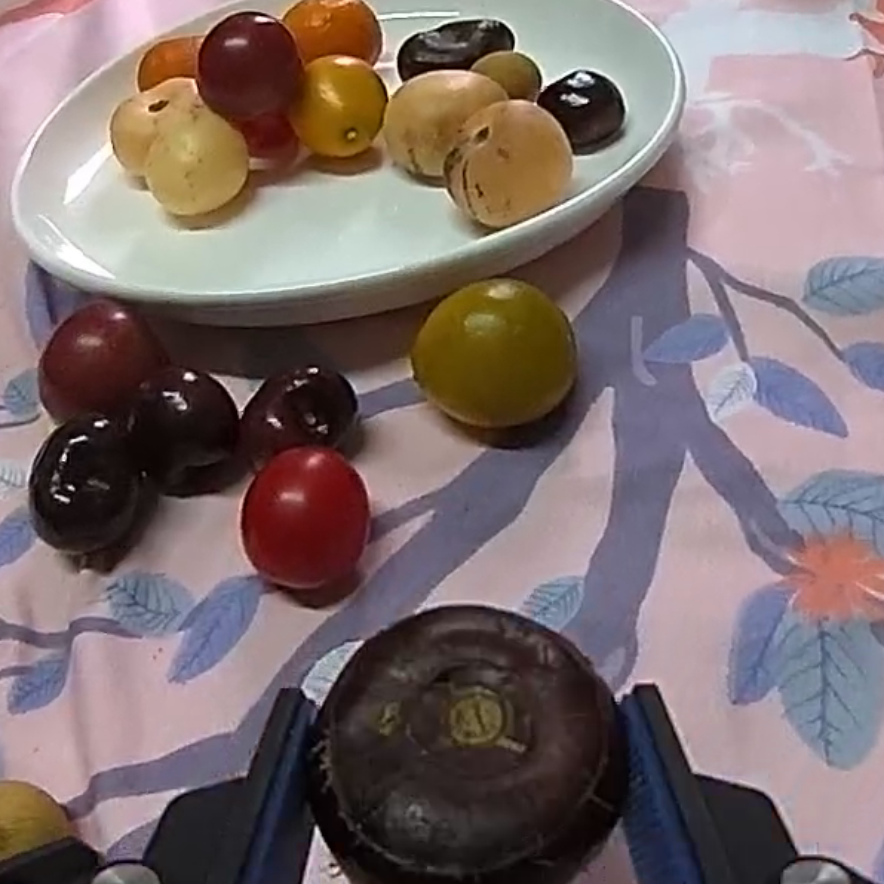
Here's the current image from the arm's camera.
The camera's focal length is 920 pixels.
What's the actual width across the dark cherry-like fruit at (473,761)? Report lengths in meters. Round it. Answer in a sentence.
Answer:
The physical width of the dark cherry-like fruit at (473,761) comes out to 0.04 meters.
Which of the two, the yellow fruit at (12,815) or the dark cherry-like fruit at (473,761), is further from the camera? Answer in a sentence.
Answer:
In this photo, of the yellow fruit at (12,815) and the dark cherry-like fruit at (473,761), the more distant one is the yellow fruit.
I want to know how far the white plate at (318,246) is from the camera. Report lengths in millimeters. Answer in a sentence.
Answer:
The camera is separated from the white plate at (318,246) by 298 millimeters.
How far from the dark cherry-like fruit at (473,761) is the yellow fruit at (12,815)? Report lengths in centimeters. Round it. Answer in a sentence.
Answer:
Taking depth into account, the yellow fruit at (12,815) and the dark cherry-like fruit at (473,761) are 12 centimeters apart.
